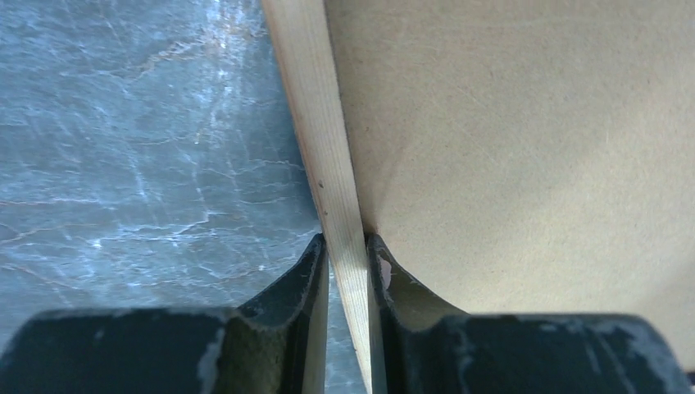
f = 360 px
the surface at (247, 18) depth (from camera) = 10.4 cm.
which nearer the surface at (343, 38) or the surface at (166, 221) = The surface at (343, 38).
Euclidean distance the surface at (166, 221) to the surface at (247, 18) = 8.9 cm.
more distant: the surface at (314, 313) or the surface at (108, 171) = The surface at (108, 171).
